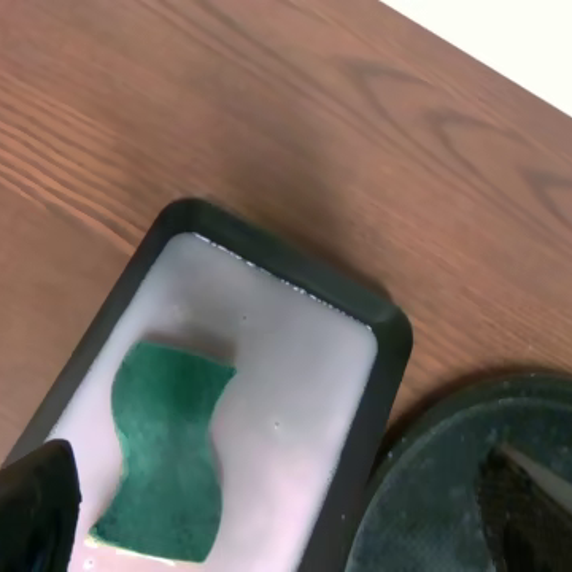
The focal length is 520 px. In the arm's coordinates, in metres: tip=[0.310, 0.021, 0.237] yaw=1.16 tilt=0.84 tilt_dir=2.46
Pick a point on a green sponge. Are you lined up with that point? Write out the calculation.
Green sponge: at (159, 518)
Spot straight below the gripper: (165, 471)
Gap right in the picture ≈ -0.001 m
Gap up in the picture ≈ -0.025 m
Picture right, in the arm's axes = (cos(yaw), sin(yaw)) = (cos(1.16), sin(1.16)) = (0.399, 0.917)
Picture up, in the arm's axes = (-sin(yaw), cos(yaw)) = (-0.917, 0.399)
Move = gap right × picture right + gap up × picture up = -0.001 × (0.399, 0.917) + (-0.025) × (-0.917, 0.399) = (0.023, -0.011) m
New position = tip + move = (0.310, 0.021) + (0.023, -0.011) = (0.333, 0.010) m
Distance to move = √(0.023² + (-0.011)²) = 0.025 m
Lined up (within 0.02 m)? 0.025 ≥ 0.02, so no
